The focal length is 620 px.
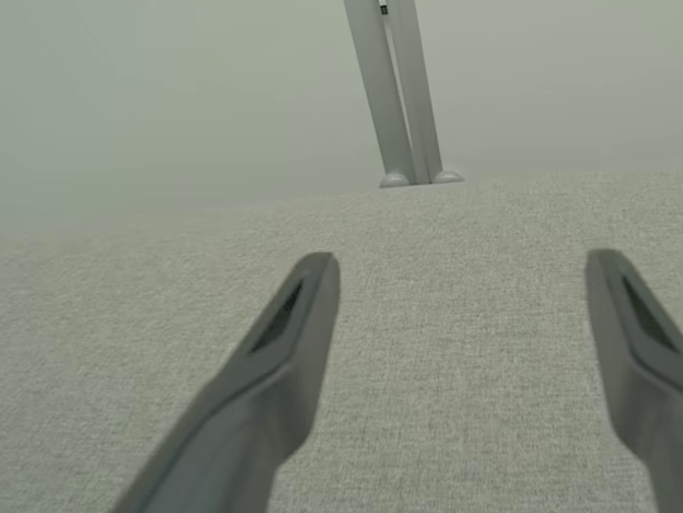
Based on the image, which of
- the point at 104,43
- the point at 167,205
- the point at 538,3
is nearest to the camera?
the point at 538,3

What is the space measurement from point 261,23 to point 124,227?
1.076 ft

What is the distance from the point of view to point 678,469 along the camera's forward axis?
0.223 ft

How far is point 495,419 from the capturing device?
0.803 ft

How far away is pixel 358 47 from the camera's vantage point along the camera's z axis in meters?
0.705

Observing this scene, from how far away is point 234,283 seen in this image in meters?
0.383

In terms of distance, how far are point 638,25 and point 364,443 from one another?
0.557 metres

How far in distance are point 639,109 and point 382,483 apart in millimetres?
577

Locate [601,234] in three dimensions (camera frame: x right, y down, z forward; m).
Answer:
(0.146, -0.011, 0.334)

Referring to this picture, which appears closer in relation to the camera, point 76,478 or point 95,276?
point 76,478

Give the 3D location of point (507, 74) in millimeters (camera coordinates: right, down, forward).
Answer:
(186, -203, 668)

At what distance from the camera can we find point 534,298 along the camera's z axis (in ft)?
0.981

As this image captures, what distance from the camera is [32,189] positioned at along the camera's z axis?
942mm

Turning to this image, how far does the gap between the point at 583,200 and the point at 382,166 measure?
0.425 m

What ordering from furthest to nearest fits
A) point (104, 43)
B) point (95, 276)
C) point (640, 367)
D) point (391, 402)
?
1. point (104, 43)
2. point (95, 276)
3. point (391, 402)
4. point (640, 367)

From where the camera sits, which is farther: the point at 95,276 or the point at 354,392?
the point at 95,276

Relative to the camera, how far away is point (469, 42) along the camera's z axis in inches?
26.00

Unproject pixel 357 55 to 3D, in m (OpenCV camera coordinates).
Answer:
(0.019, -0.231, 0.711)

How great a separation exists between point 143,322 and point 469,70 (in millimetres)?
467

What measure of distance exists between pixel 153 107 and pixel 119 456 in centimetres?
61.5

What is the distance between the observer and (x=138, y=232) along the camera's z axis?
1.624 feet

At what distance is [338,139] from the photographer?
0.778m
